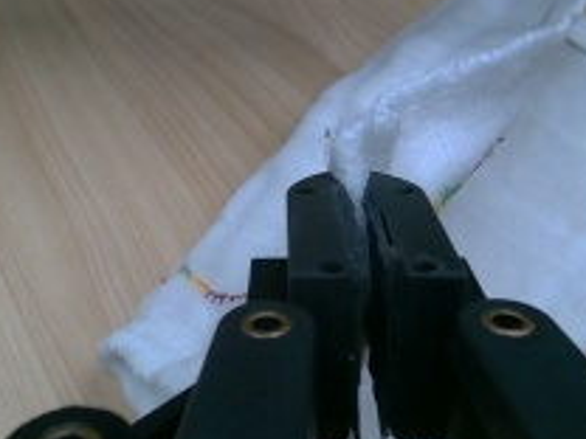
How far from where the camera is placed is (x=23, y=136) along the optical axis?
222 mm

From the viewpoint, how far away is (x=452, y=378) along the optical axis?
0.076 m

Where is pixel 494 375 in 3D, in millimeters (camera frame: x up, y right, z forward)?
(-16, 20, 62)

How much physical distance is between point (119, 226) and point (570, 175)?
17.7cm

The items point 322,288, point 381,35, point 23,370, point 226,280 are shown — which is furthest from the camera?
point 381,35

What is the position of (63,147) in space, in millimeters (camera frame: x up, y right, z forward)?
(26, -83, 221)

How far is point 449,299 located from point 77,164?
0.573 ft

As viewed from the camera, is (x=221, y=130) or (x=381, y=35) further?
(x=381, y=35)

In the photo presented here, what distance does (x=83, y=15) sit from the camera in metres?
0.261

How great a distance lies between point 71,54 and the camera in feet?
0.813

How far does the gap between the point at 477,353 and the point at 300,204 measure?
3.8 cm

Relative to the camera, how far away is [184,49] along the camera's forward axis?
25.8cm

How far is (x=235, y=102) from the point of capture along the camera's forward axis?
245 mm

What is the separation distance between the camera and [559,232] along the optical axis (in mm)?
230

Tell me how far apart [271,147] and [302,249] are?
15.7cm

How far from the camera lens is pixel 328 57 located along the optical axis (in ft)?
0.875

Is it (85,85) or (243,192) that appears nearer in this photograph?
(243,192)

